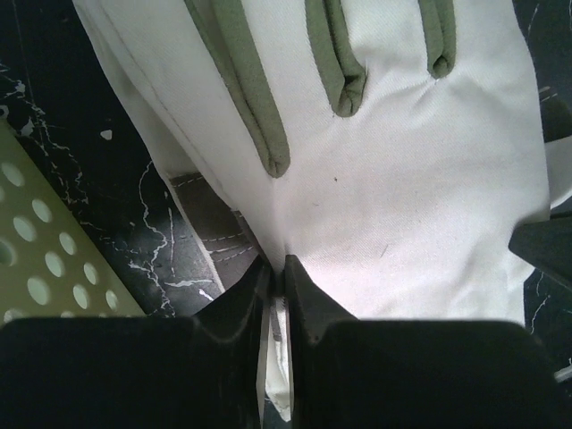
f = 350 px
Query: Does the end effector need a leftward or rightward shift to align with the glove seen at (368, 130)?
Result: Hmm, right.
Query: Please estimate how far the glove lies ahead of the gripper tips along its pointing axis. In centimetres, please.
Result: Approximately 3.3 cm.
Query: Left of the end effector or right of it, where's the pale green perforated basket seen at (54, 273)?
Result: Left, I think.
